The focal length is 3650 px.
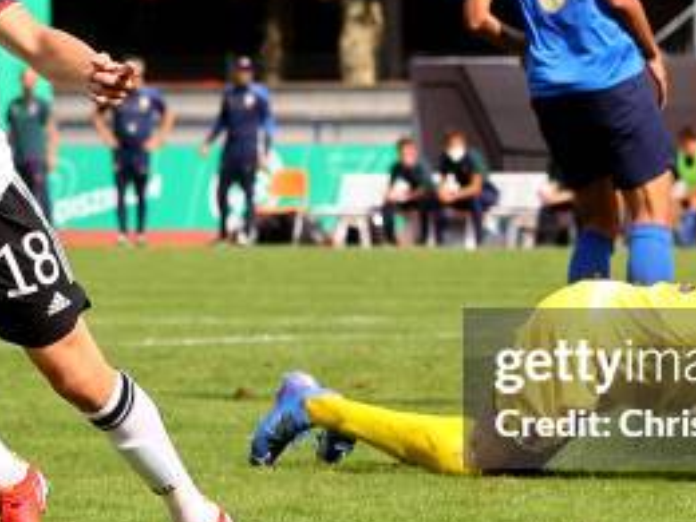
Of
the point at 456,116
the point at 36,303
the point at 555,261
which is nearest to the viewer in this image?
the point at 36,303

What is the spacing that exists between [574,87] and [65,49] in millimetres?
5489

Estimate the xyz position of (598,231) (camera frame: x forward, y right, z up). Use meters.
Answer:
(13.80, 0.95, 0.11)

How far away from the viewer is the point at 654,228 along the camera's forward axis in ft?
43.6

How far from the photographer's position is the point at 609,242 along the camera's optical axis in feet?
45.1

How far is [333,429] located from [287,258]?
2150 cm

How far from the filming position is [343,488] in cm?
1168

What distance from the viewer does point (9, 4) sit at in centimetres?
849

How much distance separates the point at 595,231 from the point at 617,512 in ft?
10.3

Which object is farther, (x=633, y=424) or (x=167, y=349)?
(x=167, y=349)

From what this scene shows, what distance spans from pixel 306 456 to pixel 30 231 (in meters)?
4.27

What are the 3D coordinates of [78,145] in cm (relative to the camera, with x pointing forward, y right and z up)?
(4539, -335, 143)

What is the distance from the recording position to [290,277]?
28768 mm

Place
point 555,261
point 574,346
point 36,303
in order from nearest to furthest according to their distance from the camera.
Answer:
point 36,303 < point 574,346 < point 555,261

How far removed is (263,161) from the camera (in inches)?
1573

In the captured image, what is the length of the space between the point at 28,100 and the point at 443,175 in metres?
4.54

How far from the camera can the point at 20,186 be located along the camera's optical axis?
29.2 ft

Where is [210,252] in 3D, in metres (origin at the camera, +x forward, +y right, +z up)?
(35.40, -1.34, 0.08)

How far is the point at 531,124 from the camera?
40.9 m

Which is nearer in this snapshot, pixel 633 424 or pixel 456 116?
pixel 633 424

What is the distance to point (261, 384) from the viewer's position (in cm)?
1660

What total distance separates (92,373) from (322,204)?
33.8 metres
